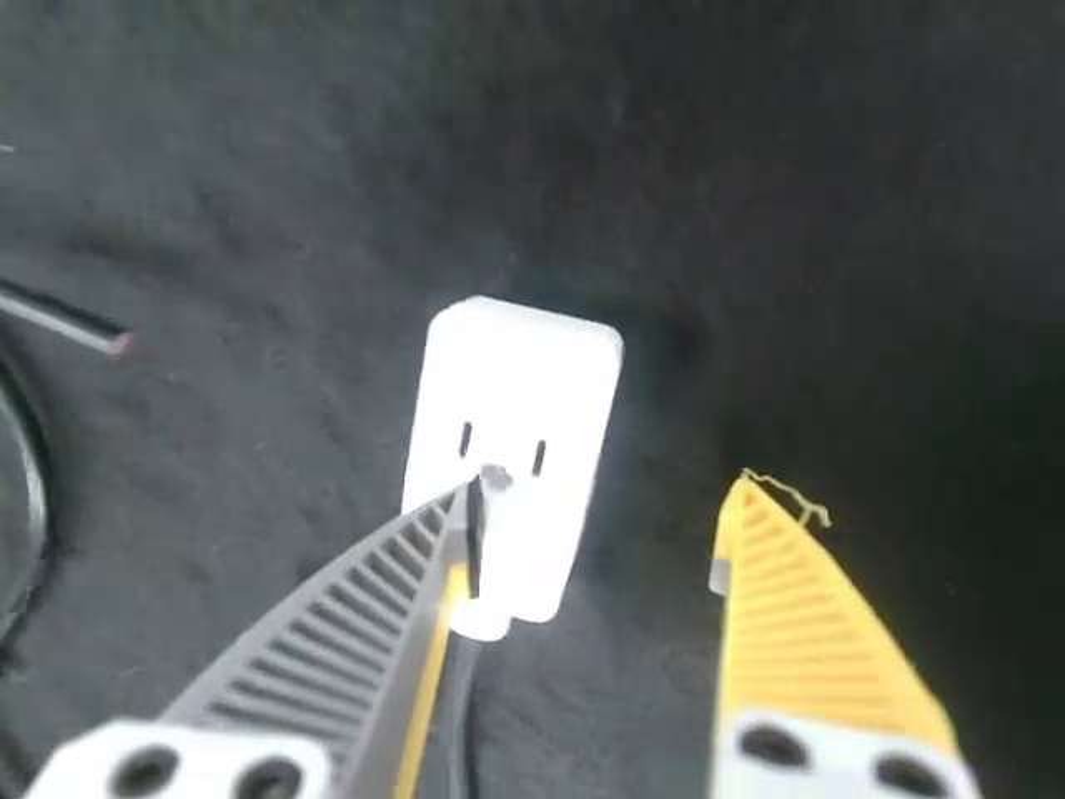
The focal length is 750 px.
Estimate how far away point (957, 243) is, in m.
0.123
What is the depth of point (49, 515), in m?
0.158
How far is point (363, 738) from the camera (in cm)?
7.7
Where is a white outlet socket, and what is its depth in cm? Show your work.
Pixel: (520, 382)
Edge pixels: (409, 451), (591, 492)
Apparent span = sqrt((591 - 409)**2 + (492 - 451)**2) = 187 px
Real span ~ 3.3 cm
Distance from the camera = focal length * real span / apparent span = 750 * 3.3 / 187 = 13.2 cm
